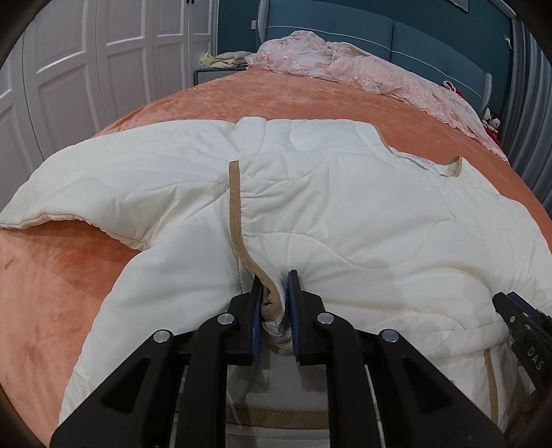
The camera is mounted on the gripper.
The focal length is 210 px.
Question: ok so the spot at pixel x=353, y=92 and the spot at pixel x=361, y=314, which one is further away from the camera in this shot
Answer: the spot at pixel x=353, y=92

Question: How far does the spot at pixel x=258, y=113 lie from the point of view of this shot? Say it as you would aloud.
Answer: three hundred forty millimetres

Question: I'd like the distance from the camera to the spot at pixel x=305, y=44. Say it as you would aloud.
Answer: eight hundred seventy-one millimetres

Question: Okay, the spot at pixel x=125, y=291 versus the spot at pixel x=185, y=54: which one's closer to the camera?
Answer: the spot at pixel x=125, y=291

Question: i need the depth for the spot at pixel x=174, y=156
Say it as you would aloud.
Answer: one hundred fifty-seven millimetres

